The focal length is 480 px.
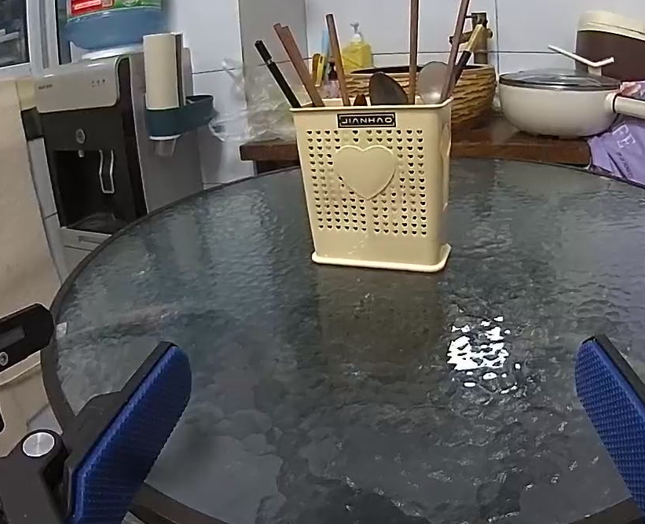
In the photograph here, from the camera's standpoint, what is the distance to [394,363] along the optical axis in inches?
13.00

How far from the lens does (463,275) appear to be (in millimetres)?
437

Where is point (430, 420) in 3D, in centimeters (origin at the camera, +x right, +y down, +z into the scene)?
(6.2, 9.6, 27.4)

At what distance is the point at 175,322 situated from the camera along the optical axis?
0.410 m

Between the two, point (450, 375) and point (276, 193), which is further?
point (276, 193)

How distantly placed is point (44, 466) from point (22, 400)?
129.9 centimetres

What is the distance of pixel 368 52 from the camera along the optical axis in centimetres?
132.6

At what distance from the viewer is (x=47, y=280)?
115.2cm

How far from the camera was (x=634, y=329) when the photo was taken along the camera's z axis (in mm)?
314

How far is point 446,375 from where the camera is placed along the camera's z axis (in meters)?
0.311

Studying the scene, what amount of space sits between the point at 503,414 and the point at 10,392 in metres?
1.234

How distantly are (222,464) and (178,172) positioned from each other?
1.017 metres

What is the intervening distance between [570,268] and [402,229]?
16.8 cm

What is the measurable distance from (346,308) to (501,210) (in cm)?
28.3

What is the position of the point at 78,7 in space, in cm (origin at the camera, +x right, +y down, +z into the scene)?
(-59.6, -56.5, 91.1)

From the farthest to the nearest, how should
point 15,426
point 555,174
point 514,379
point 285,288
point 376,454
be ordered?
1. point 15,426
2. point 555,174
3. point 285,288
4. point 514,379
5. point 376,454

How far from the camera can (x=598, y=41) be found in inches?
36.58

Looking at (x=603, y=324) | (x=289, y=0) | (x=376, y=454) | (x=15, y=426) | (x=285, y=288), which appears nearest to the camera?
(x=376, y=454)

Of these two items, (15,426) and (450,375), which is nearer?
(450,375)

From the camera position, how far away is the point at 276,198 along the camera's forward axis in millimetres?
713

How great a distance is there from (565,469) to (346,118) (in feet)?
1.058

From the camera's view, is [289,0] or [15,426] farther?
[289,0]

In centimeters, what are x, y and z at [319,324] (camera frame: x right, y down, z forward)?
(-0.3, 5.0, 38.9)
